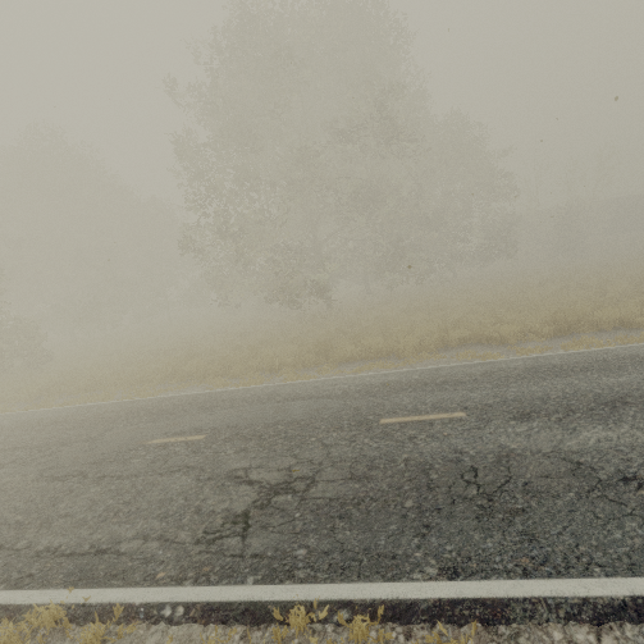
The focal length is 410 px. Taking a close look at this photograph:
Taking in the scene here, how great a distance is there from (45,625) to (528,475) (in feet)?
18.3

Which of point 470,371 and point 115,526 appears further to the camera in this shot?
point 470,371

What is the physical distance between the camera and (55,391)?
1609 cm

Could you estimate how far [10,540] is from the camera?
6076mm

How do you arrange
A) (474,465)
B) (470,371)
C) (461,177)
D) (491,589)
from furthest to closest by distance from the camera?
(461,177)
(470,371)
(474,465)
(491,589)

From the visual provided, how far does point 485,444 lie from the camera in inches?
238

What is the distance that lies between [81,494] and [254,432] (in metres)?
2.86

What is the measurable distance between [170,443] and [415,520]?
17.5 feet

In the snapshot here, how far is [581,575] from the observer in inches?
146

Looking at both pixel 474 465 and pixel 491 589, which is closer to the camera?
pixel 491 589

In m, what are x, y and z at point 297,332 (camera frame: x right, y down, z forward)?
(-1.06, 0.42, 19.10)

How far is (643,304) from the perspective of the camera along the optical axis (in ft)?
41.5

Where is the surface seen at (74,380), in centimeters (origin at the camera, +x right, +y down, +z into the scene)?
(-942, 219, 1653)

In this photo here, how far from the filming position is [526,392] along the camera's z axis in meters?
7.67

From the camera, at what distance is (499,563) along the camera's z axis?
4016 millimetres

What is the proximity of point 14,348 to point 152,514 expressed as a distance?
820 inches

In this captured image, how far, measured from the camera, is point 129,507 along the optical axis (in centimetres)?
630

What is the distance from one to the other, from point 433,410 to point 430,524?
3.11 metres

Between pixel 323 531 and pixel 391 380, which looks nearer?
pixel 323 531

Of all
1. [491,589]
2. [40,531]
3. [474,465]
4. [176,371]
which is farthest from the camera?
[176,371]

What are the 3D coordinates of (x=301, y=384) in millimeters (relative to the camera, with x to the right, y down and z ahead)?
(-509, 1644, 11182)

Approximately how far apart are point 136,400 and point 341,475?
883 centimetres

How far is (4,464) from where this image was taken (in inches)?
351
